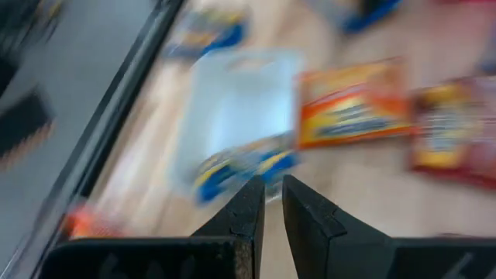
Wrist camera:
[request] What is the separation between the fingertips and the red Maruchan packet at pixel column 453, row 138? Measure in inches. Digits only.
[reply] 11.1
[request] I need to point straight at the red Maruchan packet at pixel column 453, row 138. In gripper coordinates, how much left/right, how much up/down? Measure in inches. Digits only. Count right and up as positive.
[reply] 8.7, -1.5
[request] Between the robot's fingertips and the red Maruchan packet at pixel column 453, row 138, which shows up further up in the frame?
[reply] the red Maruchan packet at pixel column 453, row 138
